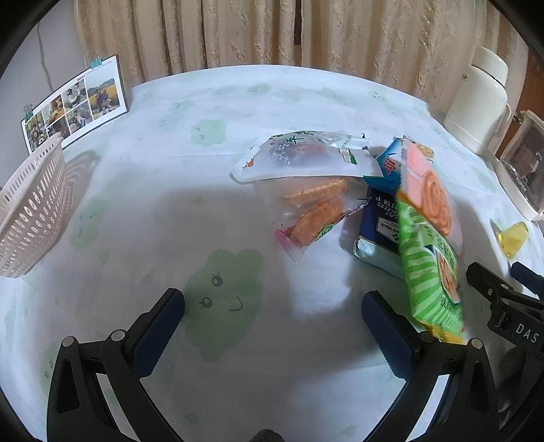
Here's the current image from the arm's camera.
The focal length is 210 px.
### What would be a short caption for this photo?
Snack packets piled on a table

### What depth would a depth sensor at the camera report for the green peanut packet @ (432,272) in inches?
3.2

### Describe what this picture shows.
Black gripper fingers reach over a table with a pale leafy cloth, where a pile of colourful snack packets lies near a white basket, a photo collage and some white containers.

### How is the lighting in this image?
Soft and fairly even, like daylight

